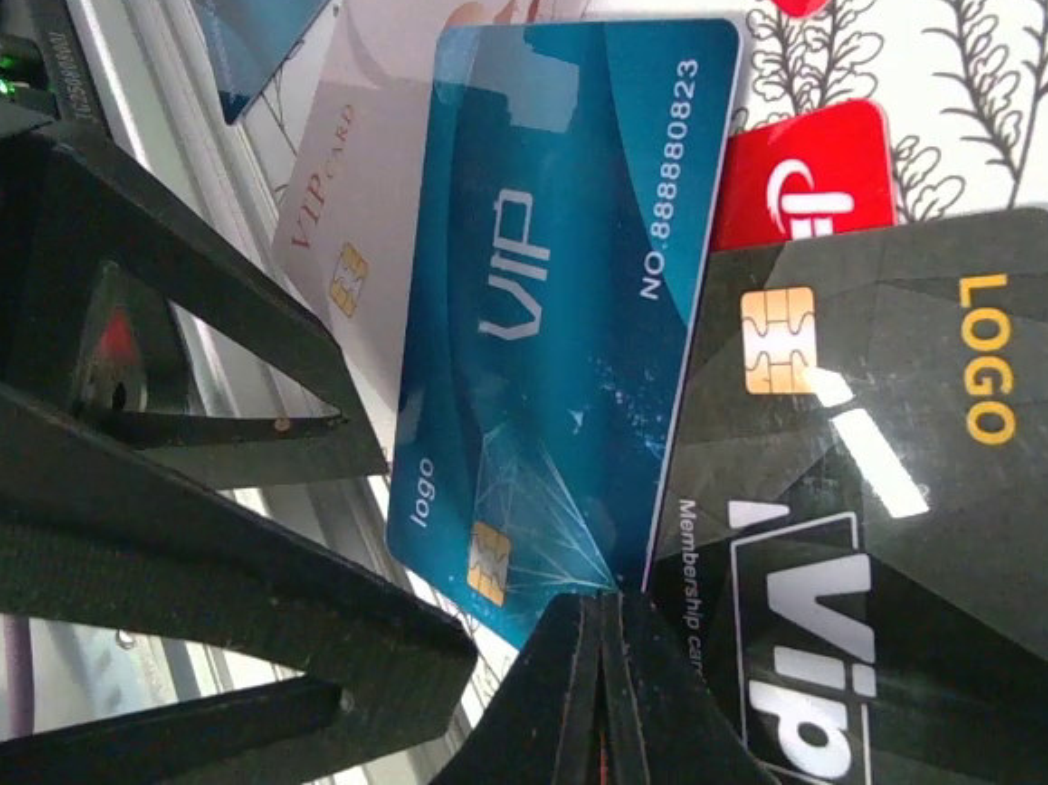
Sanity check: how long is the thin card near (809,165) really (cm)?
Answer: Around 1.8 cm.
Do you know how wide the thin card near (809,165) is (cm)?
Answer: Around 1.3 cm.
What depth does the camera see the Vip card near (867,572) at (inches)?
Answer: Around 3.1 in.
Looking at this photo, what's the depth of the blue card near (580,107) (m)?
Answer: Around 0.099 m.
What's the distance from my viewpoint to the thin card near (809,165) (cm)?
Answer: Around 8.0 cm.
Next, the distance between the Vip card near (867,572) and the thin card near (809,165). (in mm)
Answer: Around 42 mm.
